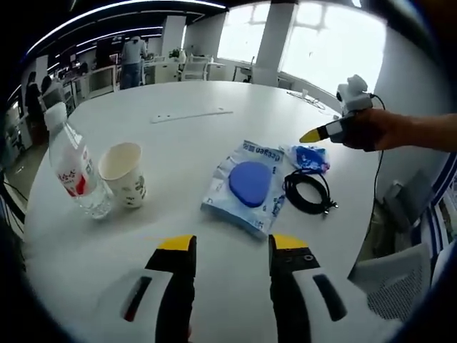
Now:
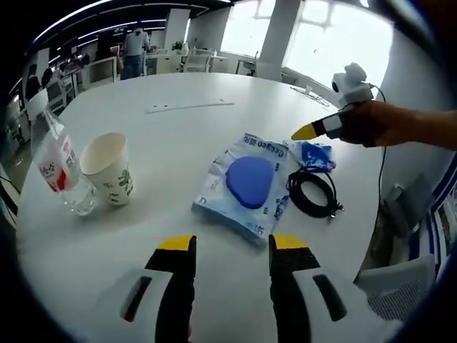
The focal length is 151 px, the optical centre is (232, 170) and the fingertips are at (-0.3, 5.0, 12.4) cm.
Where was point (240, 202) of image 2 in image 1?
[242, 202]
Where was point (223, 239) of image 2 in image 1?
[228, 234]
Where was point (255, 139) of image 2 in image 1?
[254, 146]
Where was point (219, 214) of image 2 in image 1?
[225, 212]
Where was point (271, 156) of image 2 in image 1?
[268, 160]
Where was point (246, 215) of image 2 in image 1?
[247, 212]
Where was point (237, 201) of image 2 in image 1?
[239, 200]
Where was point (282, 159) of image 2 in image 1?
[278, 163]
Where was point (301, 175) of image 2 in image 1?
[297, 177]
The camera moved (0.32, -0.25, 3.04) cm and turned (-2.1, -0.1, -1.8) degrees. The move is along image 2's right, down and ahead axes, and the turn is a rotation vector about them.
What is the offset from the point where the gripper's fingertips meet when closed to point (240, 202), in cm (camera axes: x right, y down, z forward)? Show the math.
In image 1: (242, 202)
Lens distortion: small
With the camera's turn undone = (242, 202) rotated by (2.1, 0.1, 1.8) degrees = (241, 197)
Parallax in y = 197 − 202 = -5 px, too small to triangulate
Estimated depth ≈ 20.1 cm
Right of the camera = (x − centre x) × depth ÷ focal length = (240 − 232) × 20.1 ÷ 151 = 1.1 cm
Down from the camera = (y − centre y) × depth ÷ focal length = (202 − 170) × 20.1 ÷ 151 = 4.3 cm
Offset = (right, down, depth) − fingertips = (1.1, 4.3, 20.1) − (-0.3, 5.0, 12.4) = (1.4, -0.7, 7.7) cm
Between the fingers? no
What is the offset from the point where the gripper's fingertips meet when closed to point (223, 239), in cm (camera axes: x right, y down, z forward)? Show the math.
In image 1: (228, 234)
Lens distortion: small
With the camera's turn undone = (228, 234) rotated by (2.1, 0.1, 1.8) degrees = (226, 227)
Parallax in y = 227 − 239 = -12 px
Pixels from centre = 227 − 170 = 57 px
Depth = (focal length × move down − pixels from centre × move ahead) ÷ parallax = (151 × (-0.25) − 57 × 3.04) ÷ (-12) = (-37.75 − 173.28) ÷ (-12) = -211.03 ÷ (-12) = 17.6 cm
Right of the camera ≈ -1.2 cm
Down from the camera ≈ 8.8 cm
Offset = (right, down, depth) − fingertips = (-1.2, 8.8, 17.6) − (-0.3, 5.0, 12.4) = (-0.9, 3.8, 5.2) cm
Between the fingers? no
